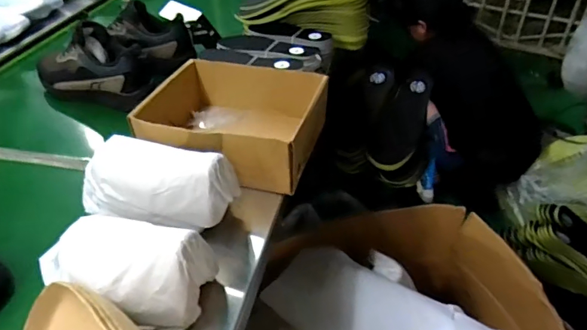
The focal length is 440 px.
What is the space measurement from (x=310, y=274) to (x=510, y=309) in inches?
17.82

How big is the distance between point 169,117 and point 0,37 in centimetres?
56.8

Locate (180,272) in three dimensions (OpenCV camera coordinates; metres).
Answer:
(-0.120, 0.114, 0.471)

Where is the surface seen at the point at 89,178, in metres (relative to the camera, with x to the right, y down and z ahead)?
(-0.280, 0.018, 0.611)

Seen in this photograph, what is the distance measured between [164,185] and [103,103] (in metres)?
0.425

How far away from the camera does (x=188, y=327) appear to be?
1.635 feet

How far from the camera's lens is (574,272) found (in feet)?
4.014

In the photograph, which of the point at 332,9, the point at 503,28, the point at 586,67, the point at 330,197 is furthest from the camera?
the point at 503,28

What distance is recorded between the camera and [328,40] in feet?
3.221

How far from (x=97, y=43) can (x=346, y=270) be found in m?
0.667

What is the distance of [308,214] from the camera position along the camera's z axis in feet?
3.409

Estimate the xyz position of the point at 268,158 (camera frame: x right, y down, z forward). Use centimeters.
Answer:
(-3.5, -0.9, 62.4)

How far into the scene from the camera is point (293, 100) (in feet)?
2.710

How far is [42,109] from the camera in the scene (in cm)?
99.2

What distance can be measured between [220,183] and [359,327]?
1.208ft

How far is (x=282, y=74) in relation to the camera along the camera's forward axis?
81.3 centimetres

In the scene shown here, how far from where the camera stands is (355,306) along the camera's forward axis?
76.7 centimetres

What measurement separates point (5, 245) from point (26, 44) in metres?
0.675

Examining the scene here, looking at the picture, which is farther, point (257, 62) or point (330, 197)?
point (330, 197)

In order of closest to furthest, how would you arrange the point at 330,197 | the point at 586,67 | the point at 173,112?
the point at 173,112 → the point at 330,197 → the point at 586,67

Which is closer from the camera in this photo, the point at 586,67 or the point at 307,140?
the point at 307,140

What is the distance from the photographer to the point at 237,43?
3.266ft

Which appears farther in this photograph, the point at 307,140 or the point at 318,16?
the point at 318,16
